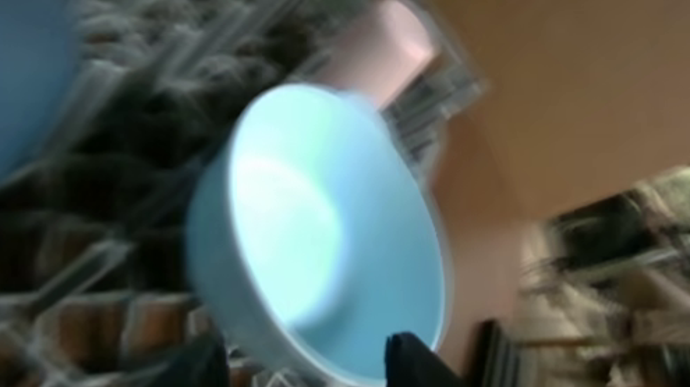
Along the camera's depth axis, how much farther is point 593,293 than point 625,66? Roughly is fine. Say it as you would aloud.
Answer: One hundred thirty-five centimetres
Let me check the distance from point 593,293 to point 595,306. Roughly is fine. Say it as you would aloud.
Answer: Eight centimetres
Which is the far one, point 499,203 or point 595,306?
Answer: Point 595,306
